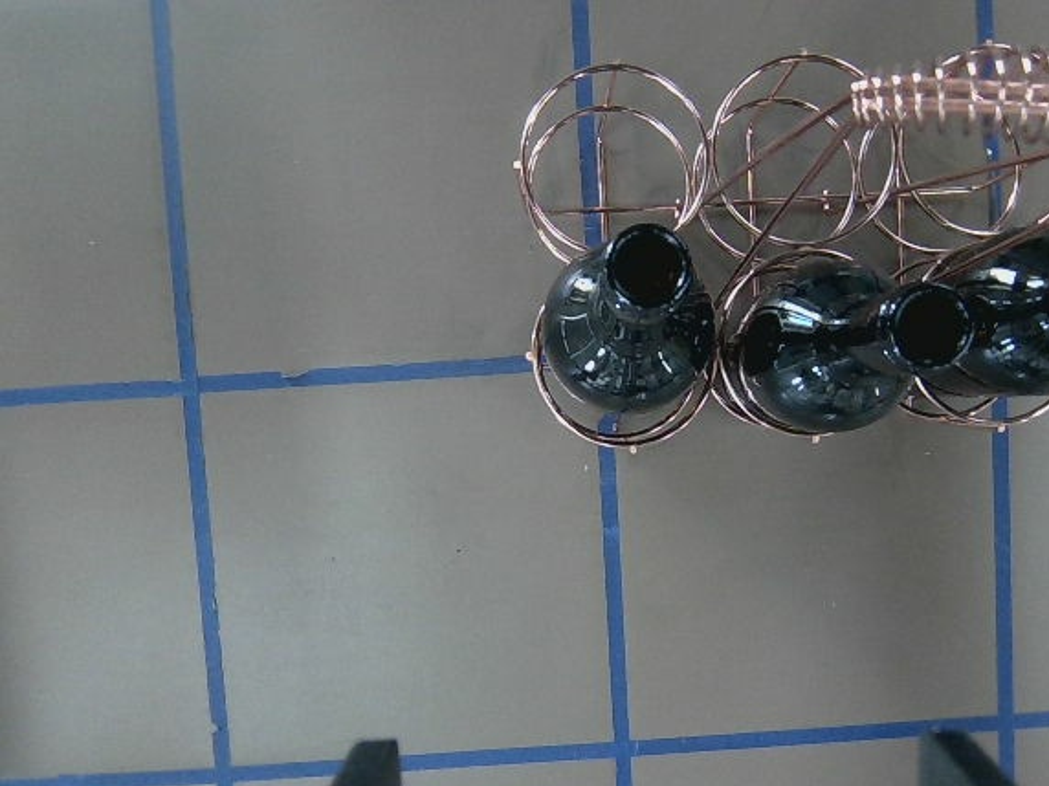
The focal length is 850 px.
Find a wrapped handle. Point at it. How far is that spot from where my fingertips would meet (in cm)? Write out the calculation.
Where the fingertips would meet: pixel (654, 752), depth ≈ 16.0 cm
Wrapped handle: pixel (1027, 85), depth ≈ 17.9 cm
Forward = object depth - fingertip depth = 17.9 - 16.0 = 1.9 cm
Right of the fingertips ≈ 8.1 cm
Down from the fingertips ≈ -13.4 cm
Straight-line distance = sqrt(forward^2 + right^2 + down^2) = sqrt(1.9^2 + 8.1^2 + (-13.4)^2) = 15.8 cm
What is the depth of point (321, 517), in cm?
50.9
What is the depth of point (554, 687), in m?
0.520
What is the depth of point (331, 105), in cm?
49.1
